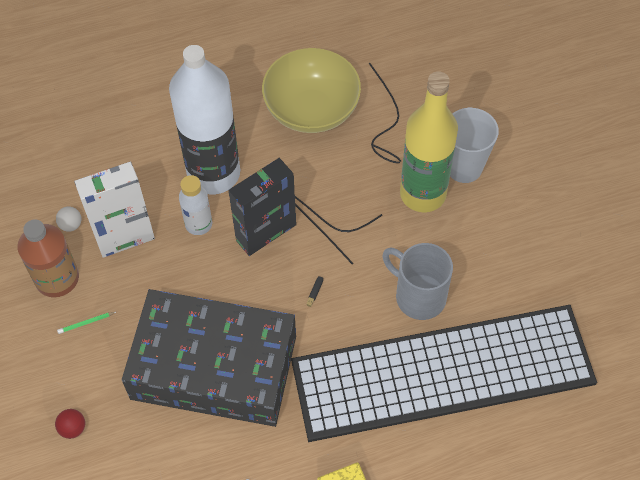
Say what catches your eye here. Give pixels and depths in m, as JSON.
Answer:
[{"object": "box", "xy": [263, 206], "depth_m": 1.692}, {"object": "bottle", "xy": [48, 259], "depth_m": 1.660}]

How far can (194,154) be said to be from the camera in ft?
5.723

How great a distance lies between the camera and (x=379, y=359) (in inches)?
66.25

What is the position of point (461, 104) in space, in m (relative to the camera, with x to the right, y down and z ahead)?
(0.240, -0.230, 1.924)

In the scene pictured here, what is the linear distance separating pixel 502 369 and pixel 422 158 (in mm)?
334

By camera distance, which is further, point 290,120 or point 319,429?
point 290,120

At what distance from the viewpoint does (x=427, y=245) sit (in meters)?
1.679

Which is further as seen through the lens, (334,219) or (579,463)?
(334,219)

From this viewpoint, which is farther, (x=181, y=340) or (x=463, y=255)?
(x=463, y=255)

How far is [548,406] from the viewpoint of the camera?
166.3 cm

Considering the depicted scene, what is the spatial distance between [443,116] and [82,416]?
0.675m

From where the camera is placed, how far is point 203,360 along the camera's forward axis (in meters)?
1.615

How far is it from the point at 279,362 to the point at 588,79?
0.763 metres

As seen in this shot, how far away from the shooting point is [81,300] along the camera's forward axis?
175.2cm

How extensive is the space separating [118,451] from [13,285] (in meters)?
0.327

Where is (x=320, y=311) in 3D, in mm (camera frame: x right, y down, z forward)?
(1, 110, 1740)

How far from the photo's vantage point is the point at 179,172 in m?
1.863

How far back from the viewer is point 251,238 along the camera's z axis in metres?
1.745
